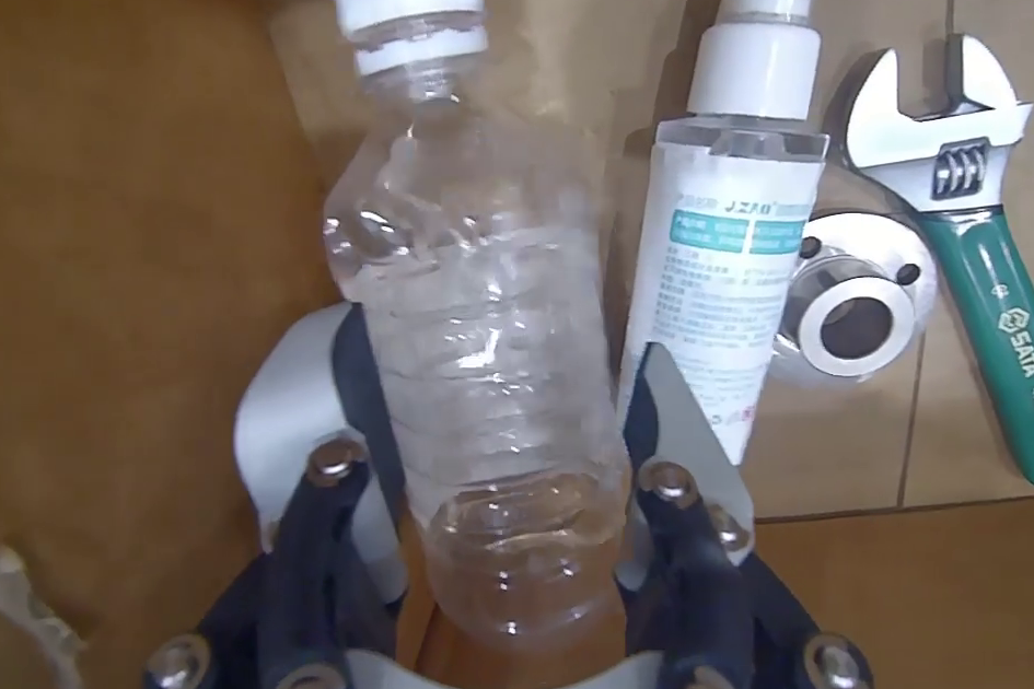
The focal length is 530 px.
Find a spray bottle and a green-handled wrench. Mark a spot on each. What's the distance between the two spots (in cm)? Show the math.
Spray bottle: at (734, 172), depth ≈ 11.2 cm
Green-handled wrench: at (944, 164), depth ≈ 12.7 cm
Difference across the image ≈ 6.2 cm
Depth difference = 12.7 − 11.2 = 1.5 cm
Straight-line distance = √(difference across the image² + depth difference²) = √(6.2² + 1.5²) = 6.4 cm
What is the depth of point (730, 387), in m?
0.14
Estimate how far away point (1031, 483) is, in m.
0.17
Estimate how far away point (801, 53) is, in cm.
10.5
